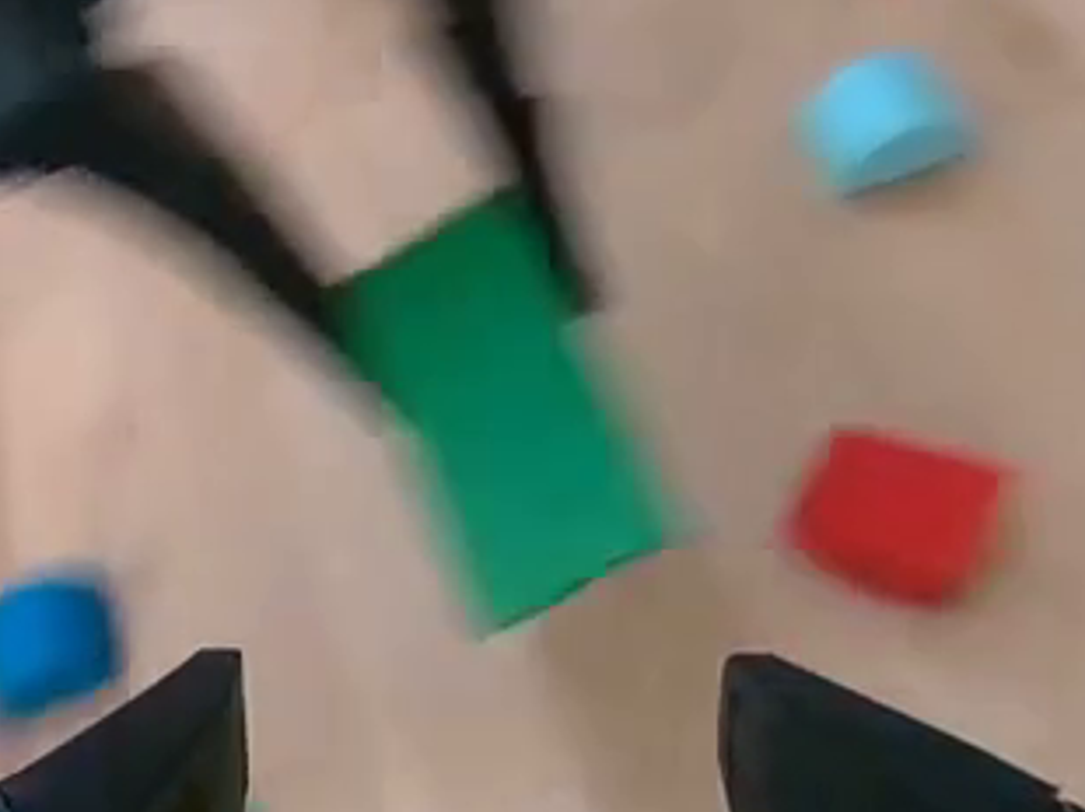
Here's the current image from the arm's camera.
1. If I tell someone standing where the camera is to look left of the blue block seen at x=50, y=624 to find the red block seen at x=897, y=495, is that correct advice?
no
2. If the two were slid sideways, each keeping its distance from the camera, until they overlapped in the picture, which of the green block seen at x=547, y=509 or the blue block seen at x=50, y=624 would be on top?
the green block
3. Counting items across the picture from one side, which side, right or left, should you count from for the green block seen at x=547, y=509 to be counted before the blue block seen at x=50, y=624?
right
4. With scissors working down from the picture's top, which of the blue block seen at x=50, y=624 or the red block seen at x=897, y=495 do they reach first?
the red block
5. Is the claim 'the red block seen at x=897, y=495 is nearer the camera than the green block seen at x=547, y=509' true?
no
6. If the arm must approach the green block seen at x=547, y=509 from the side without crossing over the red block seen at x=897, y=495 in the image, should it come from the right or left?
left
